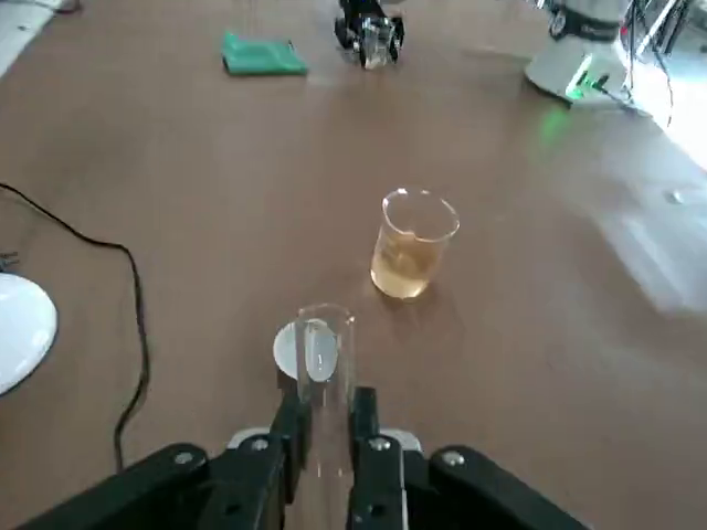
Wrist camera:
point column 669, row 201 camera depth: 27.2 inches.
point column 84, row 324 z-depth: 15.7 inches.
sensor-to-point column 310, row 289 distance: 18.3 inches.
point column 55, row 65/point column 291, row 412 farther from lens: Point column 55, row 65.
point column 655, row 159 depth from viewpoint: 30.4 inches.
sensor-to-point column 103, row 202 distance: 19.8 inches.
